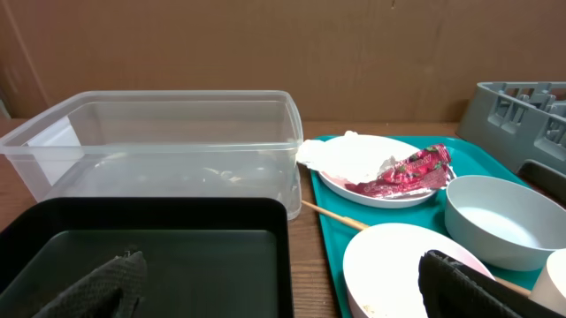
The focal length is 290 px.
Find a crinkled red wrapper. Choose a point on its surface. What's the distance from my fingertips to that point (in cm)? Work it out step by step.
Where the fingertips would meet: pixel (280, 261), depth ~ 9.5 cm
Crinkled red wrapper: pixel (419, 172), depth ~ 36.9 cm
Forward = object depth - fingertip depth = 36.9 - 9.5 = 27.4 cm
Right of the fingertips ~ 17.6 cm
Down from the fingertips ~ -1.7 cm
Straight-line distance = sqrt(forward**2 + right**2 + down**2) = sqrt(27.4**2 + 17.6**2 + (-1.7)**2) = 32.6 cm
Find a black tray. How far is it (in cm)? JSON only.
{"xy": [210, 241], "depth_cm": 31.6}
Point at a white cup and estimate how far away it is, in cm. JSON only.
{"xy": [549, 290], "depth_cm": 18.1}
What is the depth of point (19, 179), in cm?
41.0
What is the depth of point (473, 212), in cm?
35.8
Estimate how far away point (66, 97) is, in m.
0.59
